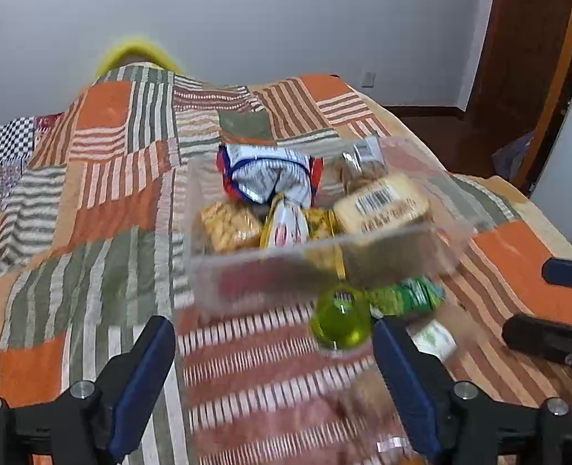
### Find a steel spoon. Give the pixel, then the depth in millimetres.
No steel spoon visible

### depth from camera for the blue-white bag
I need it in millimetres. No need to be exact.
308

### What's the straight distance from pixel (476, 380) over to pixel (23, 403) in millimetres? No need to be exact.
390

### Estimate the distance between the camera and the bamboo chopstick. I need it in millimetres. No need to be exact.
No bamboo chopstick in view

